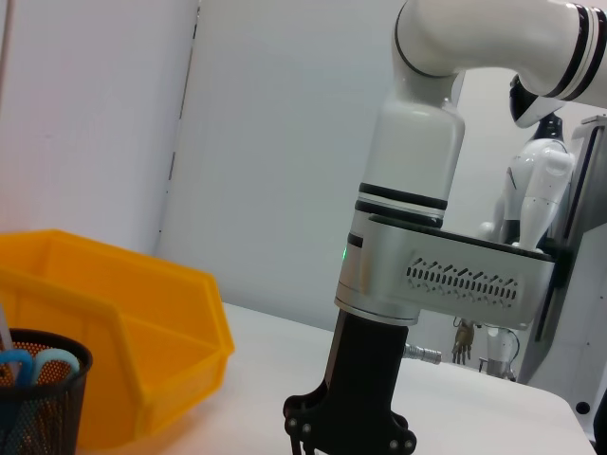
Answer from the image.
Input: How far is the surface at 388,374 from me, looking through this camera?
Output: 37.8 cm
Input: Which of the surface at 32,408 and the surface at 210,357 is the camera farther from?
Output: the surface at 210,357
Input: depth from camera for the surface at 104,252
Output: 54.6 cm
